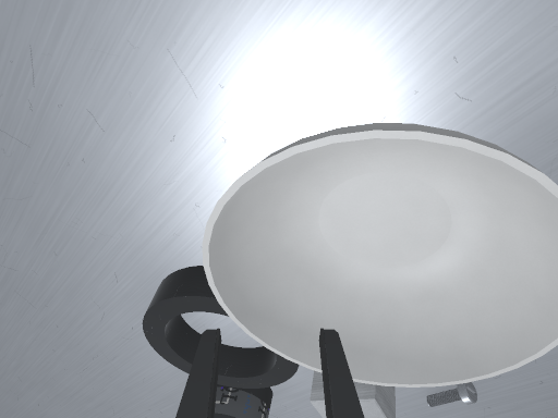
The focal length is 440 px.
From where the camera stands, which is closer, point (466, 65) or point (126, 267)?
point (466, 65)

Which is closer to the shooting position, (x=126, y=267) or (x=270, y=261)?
(x=270, y=261)

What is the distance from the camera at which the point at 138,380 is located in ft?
1.329

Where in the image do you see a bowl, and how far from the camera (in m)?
(391, 254), 0.232 m

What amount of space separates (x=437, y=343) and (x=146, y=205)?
0.577 ft

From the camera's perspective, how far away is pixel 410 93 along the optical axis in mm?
177

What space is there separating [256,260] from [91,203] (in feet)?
0.351

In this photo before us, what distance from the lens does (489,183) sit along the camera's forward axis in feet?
0.599

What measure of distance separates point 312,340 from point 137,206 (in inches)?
4.88

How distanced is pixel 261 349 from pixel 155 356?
0.336 feet

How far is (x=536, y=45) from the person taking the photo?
157 millimetres

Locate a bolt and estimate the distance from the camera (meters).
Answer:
(453,395), 0.301 meters

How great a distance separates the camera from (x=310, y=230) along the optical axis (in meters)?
0.231

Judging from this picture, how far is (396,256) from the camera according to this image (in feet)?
0.763

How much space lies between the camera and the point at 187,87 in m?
0.195

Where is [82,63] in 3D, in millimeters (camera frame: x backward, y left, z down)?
(-197, 88, -65)

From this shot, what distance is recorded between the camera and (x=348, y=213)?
0.220m

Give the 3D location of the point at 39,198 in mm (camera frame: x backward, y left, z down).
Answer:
(-264, 143, -6)

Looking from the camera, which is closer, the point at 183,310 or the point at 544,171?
the point at 544,171
